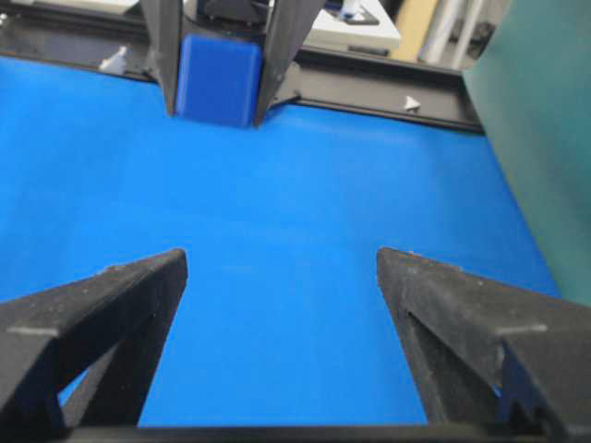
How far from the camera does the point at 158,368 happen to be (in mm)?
444

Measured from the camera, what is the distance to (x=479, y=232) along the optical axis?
25.62 inches

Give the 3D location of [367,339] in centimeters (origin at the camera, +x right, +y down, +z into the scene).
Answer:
(6.3, 9.3, 51.0)

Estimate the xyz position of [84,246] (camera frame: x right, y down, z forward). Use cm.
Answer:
(-17.8, 1.5, 51.5)

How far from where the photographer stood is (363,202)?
2.116 ft

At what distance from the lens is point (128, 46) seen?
813mm

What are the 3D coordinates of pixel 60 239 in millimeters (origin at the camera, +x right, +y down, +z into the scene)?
(-199, 8, 514)

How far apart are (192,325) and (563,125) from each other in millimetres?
463

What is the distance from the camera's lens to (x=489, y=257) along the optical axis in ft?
2.050

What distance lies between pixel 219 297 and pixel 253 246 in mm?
73

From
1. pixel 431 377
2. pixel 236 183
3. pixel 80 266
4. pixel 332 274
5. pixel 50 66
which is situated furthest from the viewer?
pixel 50 66

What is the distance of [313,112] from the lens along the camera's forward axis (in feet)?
2.461

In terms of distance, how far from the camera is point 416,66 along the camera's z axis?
889 mm

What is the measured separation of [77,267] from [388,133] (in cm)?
42.1

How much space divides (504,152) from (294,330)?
40.5 cm

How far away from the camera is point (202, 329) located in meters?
0.479

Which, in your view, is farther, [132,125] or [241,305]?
[132,125]

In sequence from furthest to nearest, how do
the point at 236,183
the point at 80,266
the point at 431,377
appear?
the point at 236,183 > the point at 80,266 > the point at 431,377

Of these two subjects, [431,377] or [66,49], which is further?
[66,49]

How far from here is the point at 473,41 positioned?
2423mm

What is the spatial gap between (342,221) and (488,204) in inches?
7.57

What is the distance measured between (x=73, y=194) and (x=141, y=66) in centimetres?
27.2

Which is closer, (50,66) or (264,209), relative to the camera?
(264,209)
